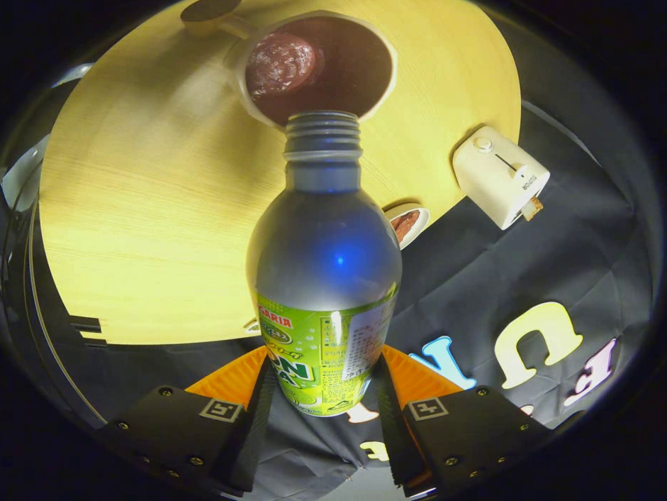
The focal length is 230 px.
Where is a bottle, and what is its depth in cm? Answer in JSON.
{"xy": [323, 255], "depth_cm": 7.0}
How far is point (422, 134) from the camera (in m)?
0.290
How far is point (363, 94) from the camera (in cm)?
11.1
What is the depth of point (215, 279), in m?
0.367
